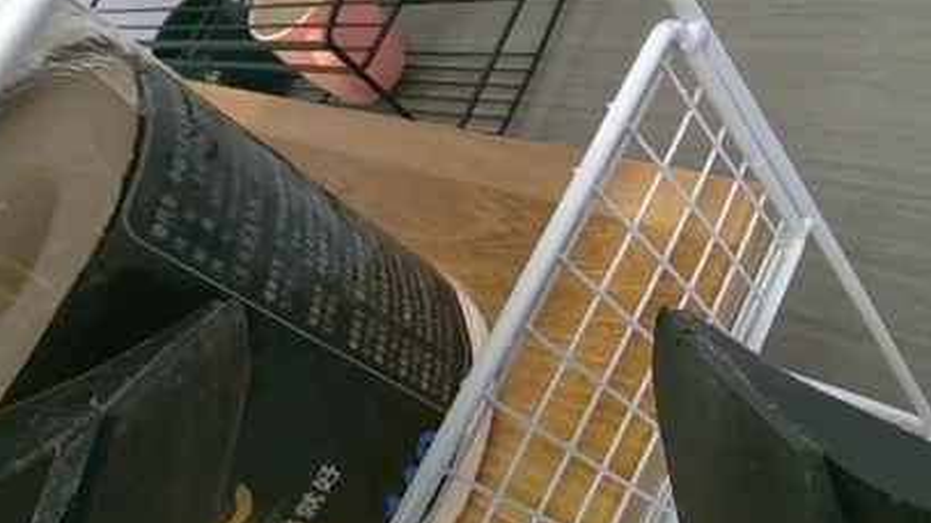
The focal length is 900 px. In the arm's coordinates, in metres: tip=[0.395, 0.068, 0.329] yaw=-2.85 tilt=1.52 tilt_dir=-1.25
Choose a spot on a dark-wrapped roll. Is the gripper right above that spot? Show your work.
Dark-wrapped roll: pixel (285, 333)
Spot straight below the gripper: (442, 325)
Offset right in the picture ~ -0.020 m
Offset up in the picture ~ -0.002 m
Picture right, in the arm's axes = (cos(yaw), sin(yaw)) = (cos(-2.85), sin(-2.85)) = (-0.958, -0.287)
Picture up, in the arm's axes = (-sin(yaw), cos(yaw)) = (0.287, -0.958)
Move = offset right * picture right + offset up * picture up = -0.020 * (-0.958, -0.287) + (-0.002) * (0.287, -0.958) = (0.019, 0.008) m
Target = tip + move = (0.395, 0.068) + (0.019, 0.008) = (0.414, 0.076) m
Distance to move = sqrt(0.019**2 + 0.008**2) = 0.021 m
Lined up (within 0.02 m)? 0.021 >= 0.02, so no
